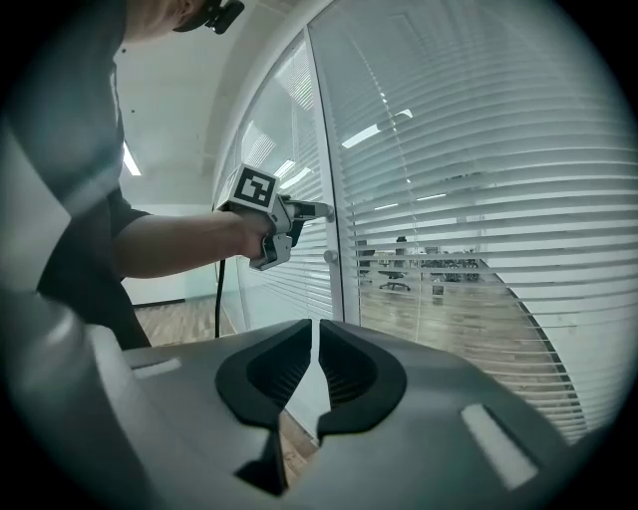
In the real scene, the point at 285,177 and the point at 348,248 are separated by 34 cm, point to point.
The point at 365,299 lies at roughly 29 cm from the camera.
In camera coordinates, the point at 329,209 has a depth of 32 cm.
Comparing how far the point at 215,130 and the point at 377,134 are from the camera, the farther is the point at 215,130.
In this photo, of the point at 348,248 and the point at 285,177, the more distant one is the point at 285,177.
